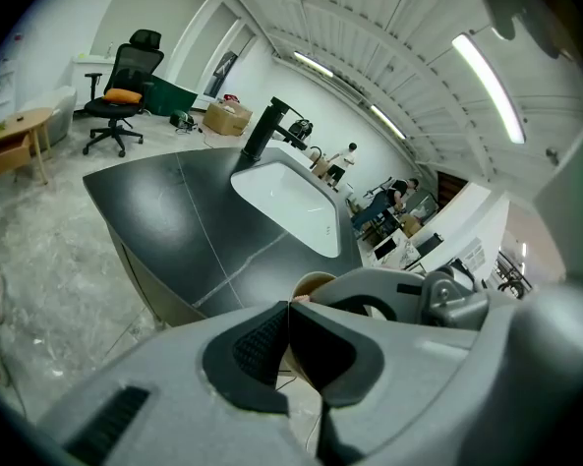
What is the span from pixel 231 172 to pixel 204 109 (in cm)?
432.9

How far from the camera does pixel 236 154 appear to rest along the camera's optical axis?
35.0 centimetres

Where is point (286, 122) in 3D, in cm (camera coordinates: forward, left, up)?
(377.1, 13.1, 330.0)

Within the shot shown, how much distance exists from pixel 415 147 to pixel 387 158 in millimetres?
870

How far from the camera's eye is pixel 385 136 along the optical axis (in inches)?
131.92

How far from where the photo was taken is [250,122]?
3.309 meters

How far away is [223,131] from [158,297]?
331.0 centimetres

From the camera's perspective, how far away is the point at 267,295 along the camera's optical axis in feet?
0.513

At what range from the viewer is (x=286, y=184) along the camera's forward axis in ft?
1.483

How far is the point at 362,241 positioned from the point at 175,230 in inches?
133.87

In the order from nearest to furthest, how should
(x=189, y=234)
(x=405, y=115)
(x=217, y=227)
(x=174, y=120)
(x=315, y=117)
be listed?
(x=189, y=234) → (x=217, y=227) → (x=174, y=120) → (x=405, y=115) → (x=315, y=117)

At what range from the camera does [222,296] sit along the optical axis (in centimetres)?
12.7

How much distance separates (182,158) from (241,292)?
251 millimetres

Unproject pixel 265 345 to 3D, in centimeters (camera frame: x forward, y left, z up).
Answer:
(7.2, 1.4, -6.4)

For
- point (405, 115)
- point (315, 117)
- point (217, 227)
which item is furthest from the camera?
point (315, 117)

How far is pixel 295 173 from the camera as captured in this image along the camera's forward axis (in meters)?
0.608

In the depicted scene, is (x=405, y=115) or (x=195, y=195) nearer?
(x=195, y=195)

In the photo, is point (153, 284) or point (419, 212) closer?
point (153, 284)

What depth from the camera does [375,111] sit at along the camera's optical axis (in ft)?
9.331

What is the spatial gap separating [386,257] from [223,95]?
5377mm

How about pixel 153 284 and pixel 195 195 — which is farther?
pixel 195 195

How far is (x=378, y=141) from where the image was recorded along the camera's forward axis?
3489 mm

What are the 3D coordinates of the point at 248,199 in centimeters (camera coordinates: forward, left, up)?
(25.7, 7.8, 6.2)
